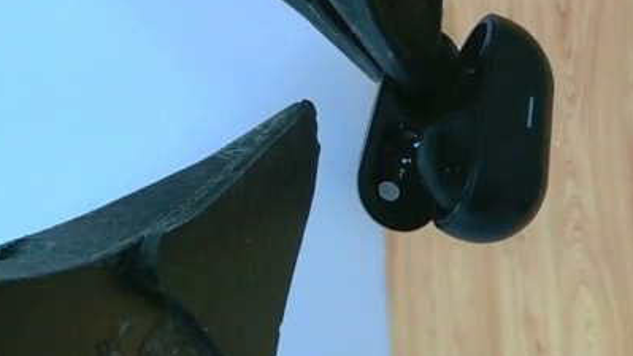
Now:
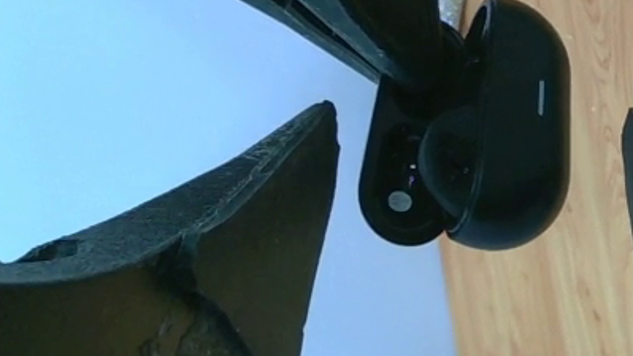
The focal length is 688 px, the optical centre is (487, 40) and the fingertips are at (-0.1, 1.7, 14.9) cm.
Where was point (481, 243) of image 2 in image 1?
[468, 235]
